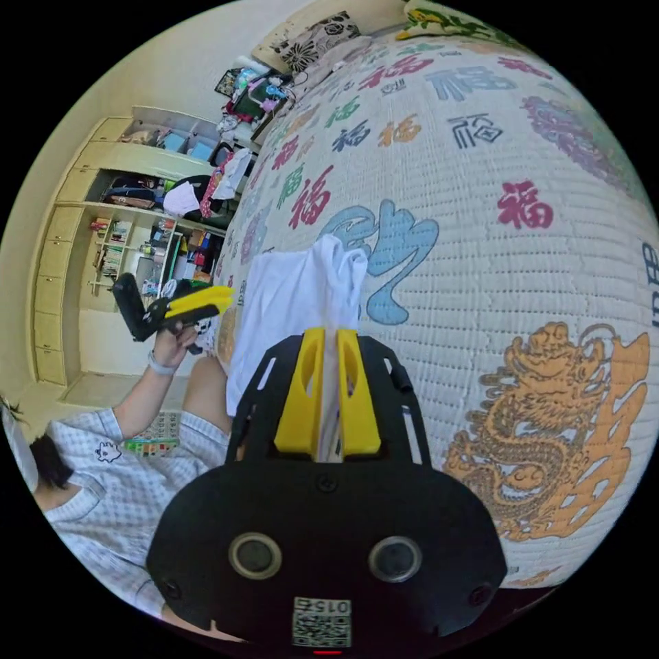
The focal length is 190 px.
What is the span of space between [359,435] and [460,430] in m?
0.12

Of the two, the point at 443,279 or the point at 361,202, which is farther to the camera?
the point at 361,202

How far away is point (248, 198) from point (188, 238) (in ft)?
7.53

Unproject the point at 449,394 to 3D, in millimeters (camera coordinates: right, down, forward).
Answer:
(101, 49, 137)

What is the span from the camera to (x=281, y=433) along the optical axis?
2.48 inches

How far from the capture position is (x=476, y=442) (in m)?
0.11

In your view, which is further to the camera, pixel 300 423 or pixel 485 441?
pixel 485 441

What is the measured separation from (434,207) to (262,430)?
0.746 ft

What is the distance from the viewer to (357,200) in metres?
0.23

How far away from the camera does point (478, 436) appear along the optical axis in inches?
4.42

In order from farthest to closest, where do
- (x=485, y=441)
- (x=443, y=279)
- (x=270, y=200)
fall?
(x=270, y=200) > (x=443, y=279) > (x=485, y=441)

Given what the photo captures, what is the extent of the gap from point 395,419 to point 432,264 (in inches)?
5.90

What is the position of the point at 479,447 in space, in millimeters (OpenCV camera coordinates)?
(121, 89, 109)

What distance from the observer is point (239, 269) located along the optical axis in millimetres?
582

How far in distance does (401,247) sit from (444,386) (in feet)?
0.46

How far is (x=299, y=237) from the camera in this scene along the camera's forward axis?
0.32m

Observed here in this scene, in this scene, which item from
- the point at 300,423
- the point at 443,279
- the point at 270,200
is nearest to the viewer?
the point at 300,423

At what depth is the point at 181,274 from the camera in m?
2.28

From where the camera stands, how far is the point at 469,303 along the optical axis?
5.19 inches

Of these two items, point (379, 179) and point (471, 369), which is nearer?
point (471, 369)

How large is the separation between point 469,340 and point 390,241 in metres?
0.13

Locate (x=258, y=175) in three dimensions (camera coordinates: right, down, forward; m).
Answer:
(-0.312, -0.721, 0.669)

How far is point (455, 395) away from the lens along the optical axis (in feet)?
0.44
